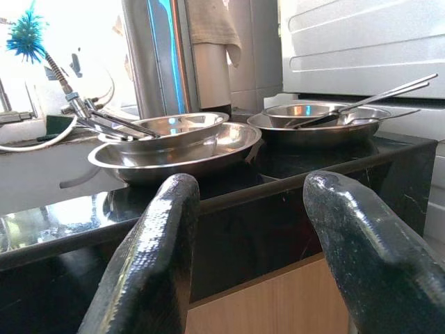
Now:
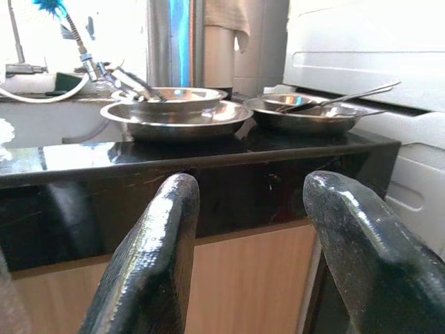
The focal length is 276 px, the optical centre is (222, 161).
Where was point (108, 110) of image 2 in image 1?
[96, 155]
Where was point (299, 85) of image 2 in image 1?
[301, 92]
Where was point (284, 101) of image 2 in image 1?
[293, 114]
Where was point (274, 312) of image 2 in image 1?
out of view
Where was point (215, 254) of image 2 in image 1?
[241, 303]
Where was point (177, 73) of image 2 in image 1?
[170, 98]
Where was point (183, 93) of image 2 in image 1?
[179, 121]
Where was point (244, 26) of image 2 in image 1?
[234, 39]
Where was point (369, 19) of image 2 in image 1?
[370, 10]
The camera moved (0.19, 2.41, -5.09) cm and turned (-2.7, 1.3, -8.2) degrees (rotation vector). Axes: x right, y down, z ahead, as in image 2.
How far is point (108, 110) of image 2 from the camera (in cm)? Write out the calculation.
In image 1: (96, 155)
Lens distortion: small
Corrected for the turn = (96, 155) rotated by (2.7, -1.3, 8.2) degrees = (91, 123)
Disparity in x = 91 - 108 = -17 px
Pixels from centre = 91 - 222 = -131 px
Depth = (focal length × move right - pixels from centre × move ahead) / disparity = (276 × 0.19 - (-131) × (-5.09)) / (-17) = (52.44 - 666.79) / (-17) = -614.35 / (-17) = 36.1 cm
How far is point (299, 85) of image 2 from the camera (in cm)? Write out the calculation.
In image 1: (301, 92)
Lens distortion: small
Corrected for the turn = (301, 92) rotated by (2.7, -1.3, 8.2) degrees = (305, 90)
Disparity in x = 305 - 299 = 6 px, too small to triangulate
Depth ≈ 70.5 cm
